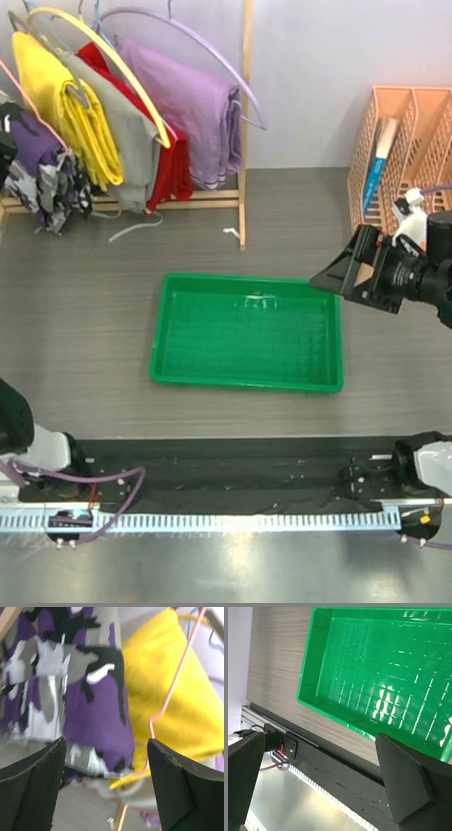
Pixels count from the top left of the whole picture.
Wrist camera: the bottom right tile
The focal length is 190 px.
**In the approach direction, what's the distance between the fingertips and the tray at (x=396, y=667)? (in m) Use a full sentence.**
Ignoring sideways offset, the tray at (x=396, y=667) is ahead of the fingertips along the gripper's axis by 0.241 m.

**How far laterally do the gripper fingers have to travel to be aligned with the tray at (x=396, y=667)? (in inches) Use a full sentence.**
The left/right gap between the gripper fingers and the tray at (x=396, y=667) measures 5.9 in right.

